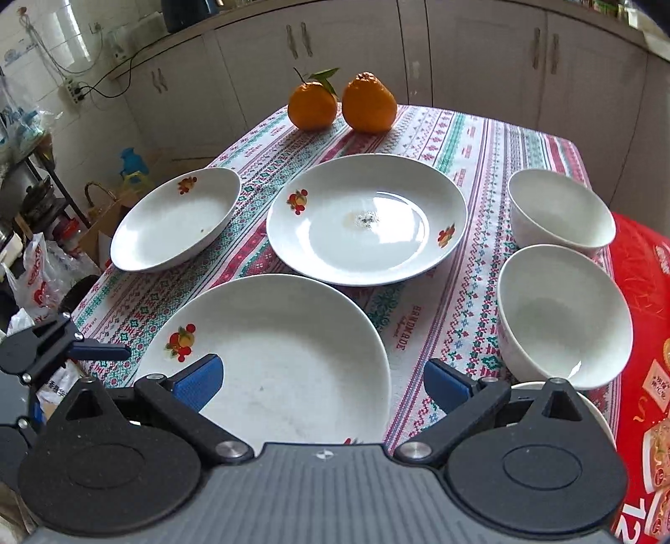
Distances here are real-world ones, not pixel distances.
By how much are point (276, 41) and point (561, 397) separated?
127.6 cm

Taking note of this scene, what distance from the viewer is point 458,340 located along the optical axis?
0.689ft

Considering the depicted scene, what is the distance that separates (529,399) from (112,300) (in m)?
0.39

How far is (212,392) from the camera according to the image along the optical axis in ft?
0.38

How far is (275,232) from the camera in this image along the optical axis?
0.27 m

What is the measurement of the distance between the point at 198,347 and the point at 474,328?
0.21m

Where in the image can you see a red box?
(641,335)

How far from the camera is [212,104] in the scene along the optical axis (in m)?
1.23

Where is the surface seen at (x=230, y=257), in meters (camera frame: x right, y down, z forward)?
(-0.095, -0.031, 0.305)

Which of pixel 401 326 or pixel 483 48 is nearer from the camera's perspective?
pixel 401 326

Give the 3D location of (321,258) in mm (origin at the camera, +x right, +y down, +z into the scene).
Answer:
(-2, -26, 280)

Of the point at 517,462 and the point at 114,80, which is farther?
the point at 114,80

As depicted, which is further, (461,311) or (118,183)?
(118,183)

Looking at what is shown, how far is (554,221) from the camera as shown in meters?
0.24

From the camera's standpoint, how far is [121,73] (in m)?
1.15

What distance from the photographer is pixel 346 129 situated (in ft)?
1.46

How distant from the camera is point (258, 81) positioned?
3.493ft

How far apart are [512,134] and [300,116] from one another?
1.103 ft
